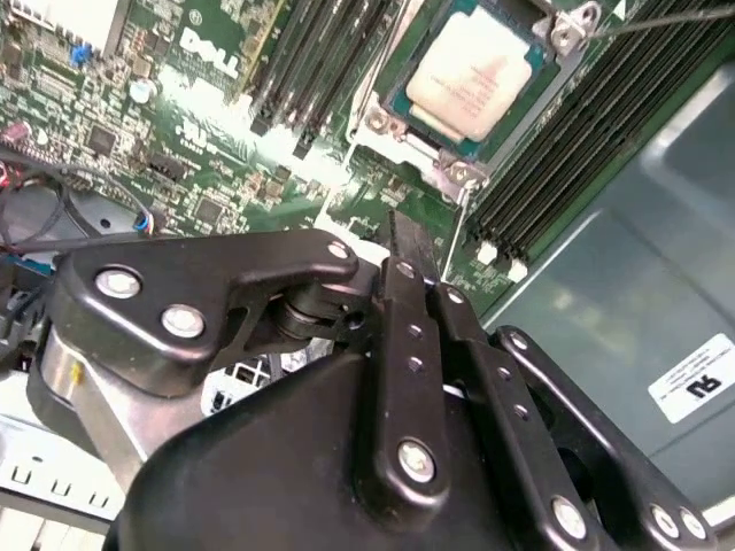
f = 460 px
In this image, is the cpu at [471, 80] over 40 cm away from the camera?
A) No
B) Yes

A

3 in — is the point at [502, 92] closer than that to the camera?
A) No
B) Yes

A

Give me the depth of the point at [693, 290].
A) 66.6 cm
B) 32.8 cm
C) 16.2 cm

C

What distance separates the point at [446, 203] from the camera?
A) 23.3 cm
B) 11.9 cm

A

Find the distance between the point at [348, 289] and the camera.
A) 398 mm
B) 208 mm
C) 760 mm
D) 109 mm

D

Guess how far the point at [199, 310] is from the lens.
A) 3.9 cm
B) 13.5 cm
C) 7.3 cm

C

